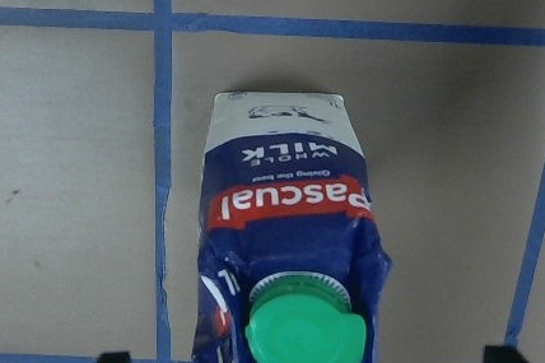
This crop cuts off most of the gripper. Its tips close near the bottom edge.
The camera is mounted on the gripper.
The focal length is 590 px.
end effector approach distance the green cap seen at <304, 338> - 16 millimeters
